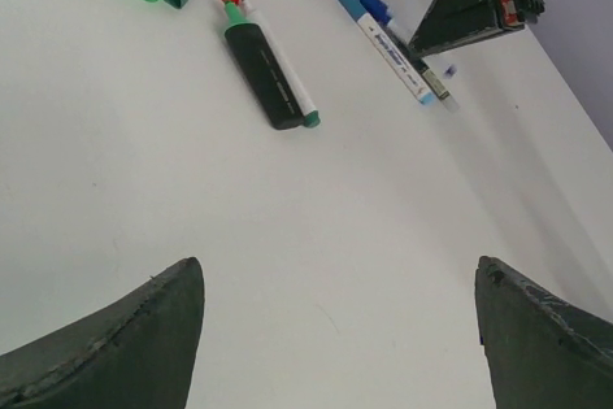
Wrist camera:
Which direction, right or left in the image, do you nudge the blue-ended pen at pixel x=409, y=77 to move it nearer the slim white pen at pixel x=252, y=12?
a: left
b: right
a
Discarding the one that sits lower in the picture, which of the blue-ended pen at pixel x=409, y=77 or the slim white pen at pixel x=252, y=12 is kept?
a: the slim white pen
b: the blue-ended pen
a
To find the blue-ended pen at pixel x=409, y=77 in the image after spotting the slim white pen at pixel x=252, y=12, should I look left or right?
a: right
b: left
a
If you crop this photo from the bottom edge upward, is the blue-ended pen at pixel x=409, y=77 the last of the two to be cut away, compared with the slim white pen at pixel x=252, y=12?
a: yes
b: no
b
